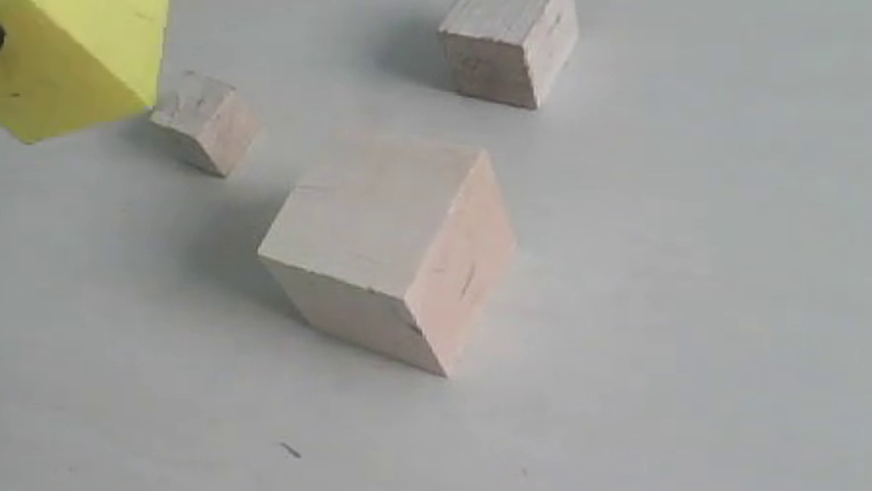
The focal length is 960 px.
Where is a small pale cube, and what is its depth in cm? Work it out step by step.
Pixel: (212, 126)
Opposite edges: (175, 90), (241, 156)
Apparent size = sqrt((241 - 175)^2 + (156 - 90)^2) = 93 px
Actual size ≈ 5.4 cm
Depth = focal length * actual size / apparent size = 960 * 5.4 / 93 = 55.7 cm
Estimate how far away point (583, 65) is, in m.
0.515
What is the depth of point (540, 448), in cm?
43.3
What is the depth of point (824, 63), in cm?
46.3
